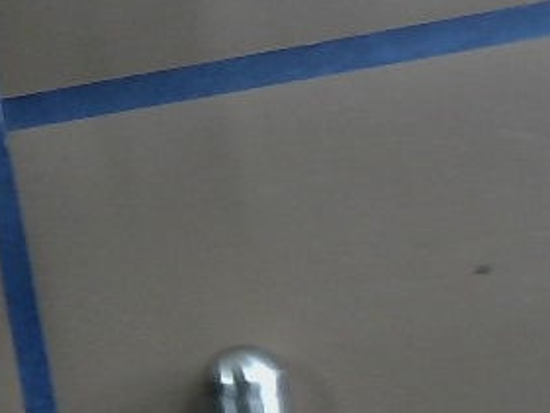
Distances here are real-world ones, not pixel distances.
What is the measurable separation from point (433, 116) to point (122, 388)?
4.22 inches

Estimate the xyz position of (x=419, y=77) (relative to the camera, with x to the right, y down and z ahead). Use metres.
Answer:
(0.037, -0.033, 0.232)

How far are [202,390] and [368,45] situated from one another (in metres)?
0.099

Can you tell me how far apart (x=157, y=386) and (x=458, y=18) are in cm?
12.3

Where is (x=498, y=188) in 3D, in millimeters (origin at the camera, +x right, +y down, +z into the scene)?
(57, -5, 228)

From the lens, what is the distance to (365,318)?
0.231m

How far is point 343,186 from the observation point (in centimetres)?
23.4

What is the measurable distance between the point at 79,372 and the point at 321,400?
6.4 centimetres

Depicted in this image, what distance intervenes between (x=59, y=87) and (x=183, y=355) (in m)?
0.077

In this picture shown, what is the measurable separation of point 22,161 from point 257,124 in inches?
2.48

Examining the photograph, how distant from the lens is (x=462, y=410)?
0.743 ft

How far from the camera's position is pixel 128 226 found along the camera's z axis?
0.792ft

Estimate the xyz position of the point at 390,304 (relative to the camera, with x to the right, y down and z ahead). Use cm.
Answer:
(3.0, 2.5, 23.0)

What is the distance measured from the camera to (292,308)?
0.234 meters

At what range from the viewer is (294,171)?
23.6 centimetres

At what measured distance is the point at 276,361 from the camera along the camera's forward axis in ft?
0.767

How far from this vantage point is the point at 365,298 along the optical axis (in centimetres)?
23.1

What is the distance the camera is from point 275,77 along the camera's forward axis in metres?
0.238
